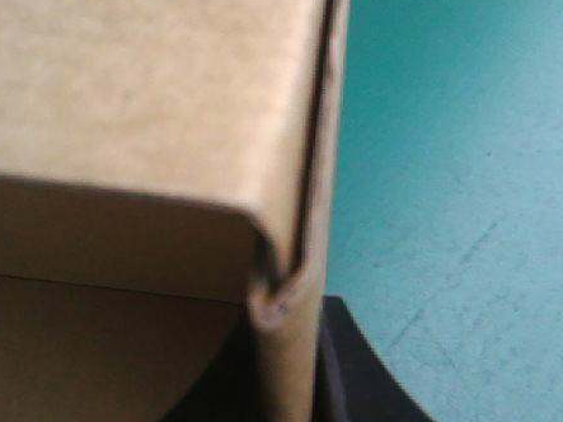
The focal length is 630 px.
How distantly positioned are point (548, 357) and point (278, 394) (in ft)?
0.61

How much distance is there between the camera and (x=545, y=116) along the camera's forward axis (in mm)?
297

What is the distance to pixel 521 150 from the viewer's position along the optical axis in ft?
0.94

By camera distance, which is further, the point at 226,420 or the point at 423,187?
the point at 423,187

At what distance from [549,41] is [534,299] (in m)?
0.15

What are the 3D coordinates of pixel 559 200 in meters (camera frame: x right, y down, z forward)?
(0.121, -0.005, 0.273)

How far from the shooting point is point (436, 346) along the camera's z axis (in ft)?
0.79

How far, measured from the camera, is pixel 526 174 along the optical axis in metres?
0.28

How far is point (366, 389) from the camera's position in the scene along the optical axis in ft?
0.29

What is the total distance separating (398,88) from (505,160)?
62 mm

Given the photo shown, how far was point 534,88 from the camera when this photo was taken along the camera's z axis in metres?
0.31

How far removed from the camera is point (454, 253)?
0.854 ft

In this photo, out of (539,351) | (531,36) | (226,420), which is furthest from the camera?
(531,36)

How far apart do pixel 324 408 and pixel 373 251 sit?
178mm

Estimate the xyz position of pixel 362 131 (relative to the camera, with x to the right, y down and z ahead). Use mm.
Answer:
(38, -38, 294)

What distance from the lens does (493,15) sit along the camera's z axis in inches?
13.11

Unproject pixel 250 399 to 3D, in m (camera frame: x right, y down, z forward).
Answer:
(-0.004, 0.025, 0.085)

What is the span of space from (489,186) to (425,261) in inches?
1.95

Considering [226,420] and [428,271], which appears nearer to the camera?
[226,420]

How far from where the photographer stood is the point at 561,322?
24.5cm

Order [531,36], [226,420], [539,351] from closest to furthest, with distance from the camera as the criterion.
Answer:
[226,420]
[539,351]
[531,36]

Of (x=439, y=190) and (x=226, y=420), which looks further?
(x=439, y=190)

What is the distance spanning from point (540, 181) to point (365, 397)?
0.22 m
